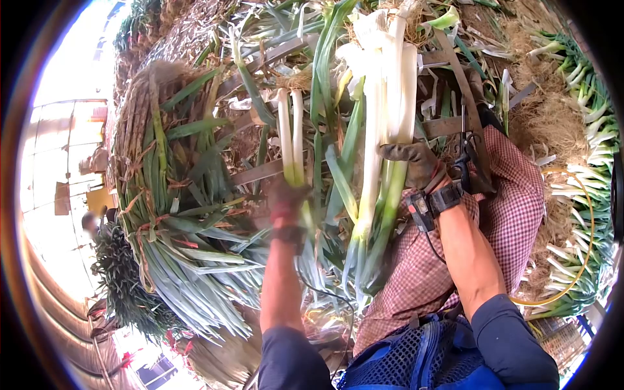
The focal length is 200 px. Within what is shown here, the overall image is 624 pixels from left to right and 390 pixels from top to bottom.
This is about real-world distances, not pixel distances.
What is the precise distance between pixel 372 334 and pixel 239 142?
940 mm

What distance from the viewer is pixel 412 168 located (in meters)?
0.299

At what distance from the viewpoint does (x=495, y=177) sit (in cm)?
34.4

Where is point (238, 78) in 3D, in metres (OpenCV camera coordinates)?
(-0.286, -0.390, 0.521)

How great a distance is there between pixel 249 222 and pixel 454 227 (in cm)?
56.3

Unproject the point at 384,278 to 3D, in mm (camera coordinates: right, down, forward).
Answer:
(164, 224, 507)

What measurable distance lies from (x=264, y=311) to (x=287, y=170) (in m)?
0.319

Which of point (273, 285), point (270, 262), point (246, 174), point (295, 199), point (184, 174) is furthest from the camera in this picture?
point (246, 174)

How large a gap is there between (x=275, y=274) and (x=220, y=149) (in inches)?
15.69

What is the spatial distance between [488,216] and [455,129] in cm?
21.9

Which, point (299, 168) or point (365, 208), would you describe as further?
point (299, 168)

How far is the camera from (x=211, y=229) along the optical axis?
0.432 metres

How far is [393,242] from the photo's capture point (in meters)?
0.499

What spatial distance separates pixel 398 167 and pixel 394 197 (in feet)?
0.207

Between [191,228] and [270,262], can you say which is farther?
[191,228]

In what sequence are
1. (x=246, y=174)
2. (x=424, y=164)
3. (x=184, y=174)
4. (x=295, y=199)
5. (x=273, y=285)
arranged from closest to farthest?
(x=424, y=164) → (x=273, y=285) → (x=295, y=199) → (x=184, y=174) → (x=246, y=174)

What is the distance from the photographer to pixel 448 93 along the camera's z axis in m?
0.563

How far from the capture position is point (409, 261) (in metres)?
0.361

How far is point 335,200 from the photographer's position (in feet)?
1.588

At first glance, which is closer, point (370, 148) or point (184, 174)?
point (370, 148)

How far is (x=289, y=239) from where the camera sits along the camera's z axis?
0.373 meters

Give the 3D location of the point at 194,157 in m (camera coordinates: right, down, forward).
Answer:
(-0.381, -0.117, 0.481)

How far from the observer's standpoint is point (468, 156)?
0.348 metres
